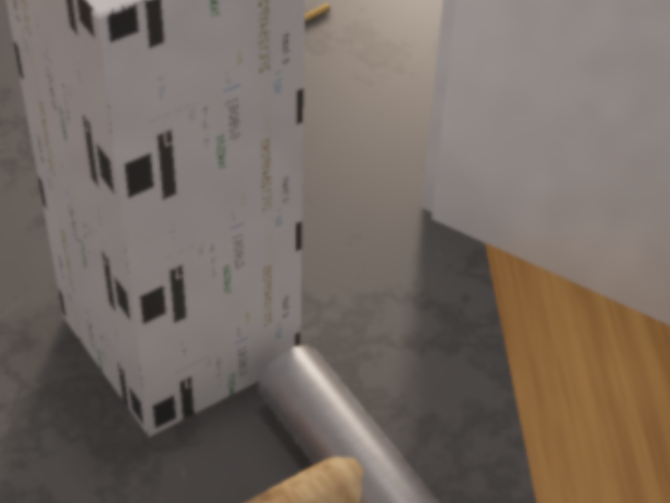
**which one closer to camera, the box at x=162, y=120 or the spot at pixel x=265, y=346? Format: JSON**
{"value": "box at x=162, y=120"}

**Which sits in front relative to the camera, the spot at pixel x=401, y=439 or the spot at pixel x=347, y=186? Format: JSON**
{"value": "spot at pixel x=401, y=439"}

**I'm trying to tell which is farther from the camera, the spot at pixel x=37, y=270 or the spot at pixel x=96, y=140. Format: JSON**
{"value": "spot at pixel x=37, y=270"}

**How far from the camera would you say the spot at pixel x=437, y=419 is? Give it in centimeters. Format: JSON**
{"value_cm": 56.0}

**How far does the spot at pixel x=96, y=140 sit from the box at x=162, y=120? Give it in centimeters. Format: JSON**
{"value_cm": 2.3}

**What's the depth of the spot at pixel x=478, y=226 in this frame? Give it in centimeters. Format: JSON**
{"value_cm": 61.7}

